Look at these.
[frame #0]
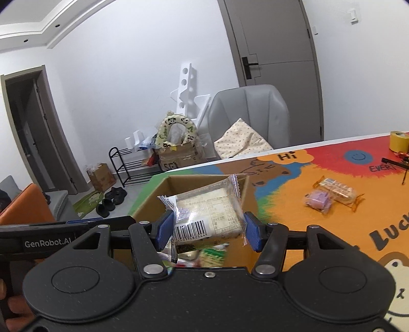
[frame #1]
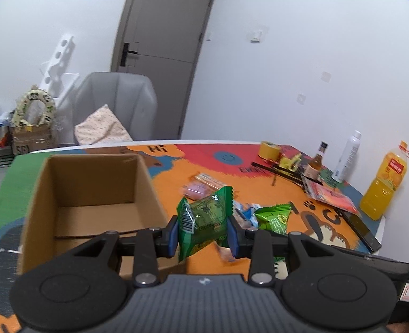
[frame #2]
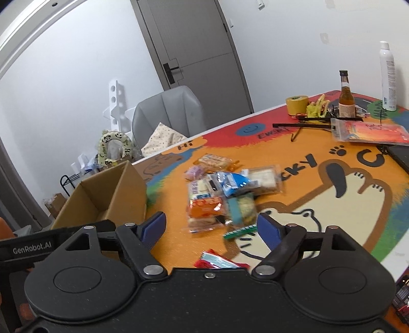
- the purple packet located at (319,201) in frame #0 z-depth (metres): 0.30
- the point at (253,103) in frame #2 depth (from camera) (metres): 2.04
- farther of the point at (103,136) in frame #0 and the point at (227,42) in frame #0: point at (103,136) in frame #0
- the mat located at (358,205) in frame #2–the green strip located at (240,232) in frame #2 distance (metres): 0.19
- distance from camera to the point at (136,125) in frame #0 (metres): 2.07
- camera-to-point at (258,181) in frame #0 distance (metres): 0.45
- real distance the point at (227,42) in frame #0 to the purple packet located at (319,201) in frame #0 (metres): 1.82
